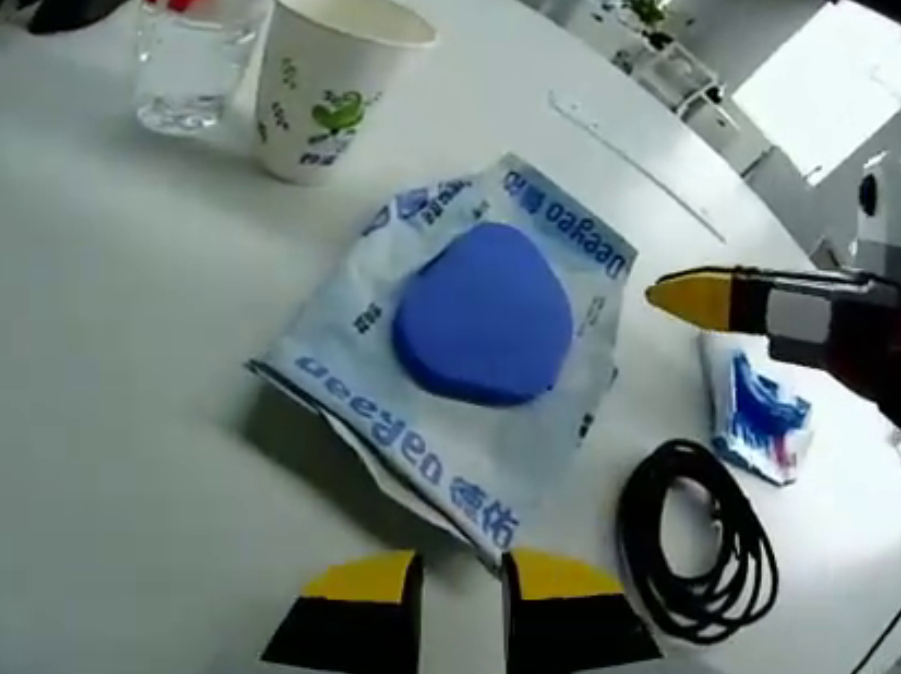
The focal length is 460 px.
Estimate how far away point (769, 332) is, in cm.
17.9
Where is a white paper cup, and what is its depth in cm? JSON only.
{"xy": [341, 49], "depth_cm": 13.2}
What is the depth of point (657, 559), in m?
0.173
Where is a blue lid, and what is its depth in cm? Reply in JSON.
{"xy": [481, 332], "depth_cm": 18.7}
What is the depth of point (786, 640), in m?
0.209
